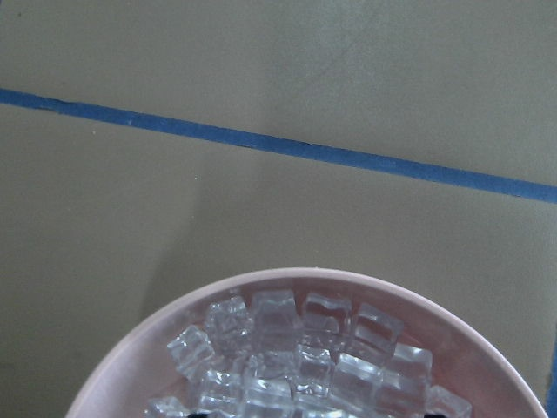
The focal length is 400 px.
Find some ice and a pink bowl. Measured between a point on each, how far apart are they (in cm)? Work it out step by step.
Ice: pixel (314, 363), depth ≈ 20.0 cm
Pink bowl: pixel (136, 372), depth ≈ 18.6 cm
Gap in the image plane ≈ 8.4 cm
Depth gap = 20.0 - 18.6 = 1.4 cm
Distance = √(gap in the image plane² + depth gap²) = √(8.4² + 1.4²) = 8.5 cm
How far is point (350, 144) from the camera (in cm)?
25.5
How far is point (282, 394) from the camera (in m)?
0.195
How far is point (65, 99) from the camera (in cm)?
26.9
